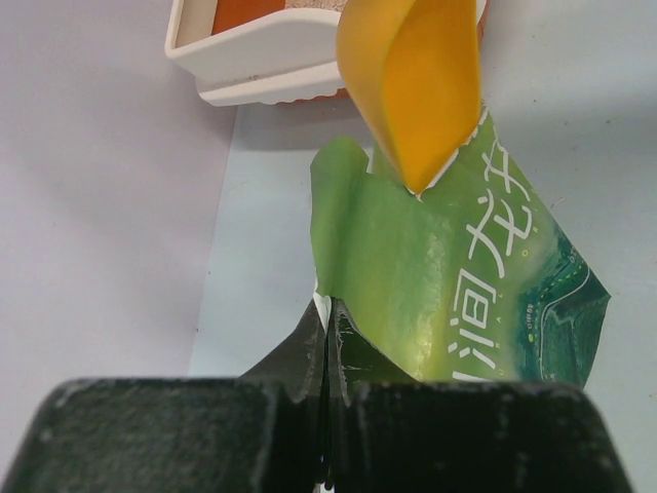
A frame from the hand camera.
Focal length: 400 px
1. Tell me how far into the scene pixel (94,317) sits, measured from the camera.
52.9 cm
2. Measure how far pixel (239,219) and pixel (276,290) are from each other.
14.1 cm
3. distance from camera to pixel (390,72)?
16.1 cm
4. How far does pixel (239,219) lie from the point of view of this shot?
62.1 cm
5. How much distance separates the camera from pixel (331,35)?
35.9 cm
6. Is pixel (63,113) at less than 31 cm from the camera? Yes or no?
no
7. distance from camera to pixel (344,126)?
51.7 cm
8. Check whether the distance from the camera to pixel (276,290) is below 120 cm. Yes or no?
yes
